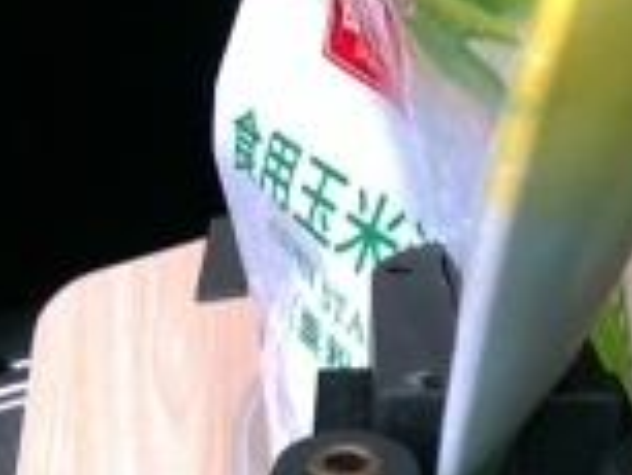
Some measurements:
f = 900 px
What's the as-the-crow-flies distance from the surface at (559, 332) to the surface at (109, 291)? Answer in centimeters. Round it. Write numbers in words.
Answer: thirty-three centimetres
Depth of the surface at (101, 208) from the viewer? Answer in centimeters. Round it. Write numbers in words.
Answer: one hundred two centimetres
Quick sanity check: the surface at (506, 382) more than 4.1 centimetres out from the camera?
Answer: yes
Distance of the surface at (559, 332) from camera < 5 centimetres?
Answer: no
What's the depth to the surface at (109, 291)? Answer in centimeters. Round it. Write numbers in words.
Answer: thirty-nine centimetres
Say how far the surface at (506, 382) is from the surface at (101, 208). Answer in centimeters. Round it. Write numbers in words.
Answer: ninety-eight centimetres
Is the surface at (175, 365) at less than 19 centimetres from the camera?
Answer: no
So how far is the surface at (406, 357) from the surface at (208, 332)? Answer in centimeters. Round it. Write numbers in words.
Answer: twenty-seven centimetres
